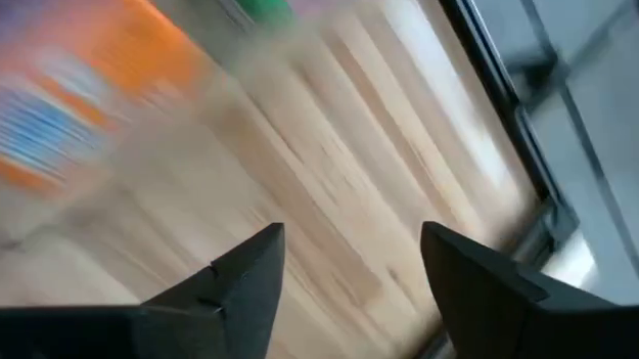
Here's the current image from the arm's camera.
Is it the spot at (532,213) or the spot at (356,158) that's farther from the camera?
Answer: The spot at (532,213)
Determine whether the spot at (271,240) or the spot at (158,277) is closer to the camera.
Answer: The spot at (271,240)
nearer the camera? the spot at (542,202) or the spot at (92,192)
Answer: The spot at (92,192)
